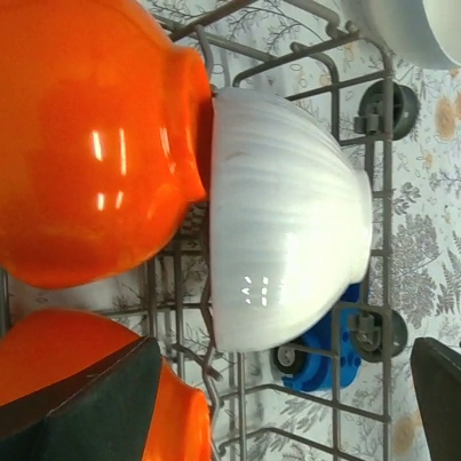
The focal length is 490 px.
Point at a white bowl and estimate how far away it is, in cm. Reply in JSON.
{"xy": [291, 208], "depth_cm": 17.7}
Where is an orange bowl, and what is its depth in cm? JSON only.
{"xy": [72, 97], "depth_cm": 13.5}
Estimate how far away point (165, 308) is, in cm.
26.2
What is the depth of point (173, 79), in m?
0.155
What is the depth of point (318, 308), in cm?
20.8
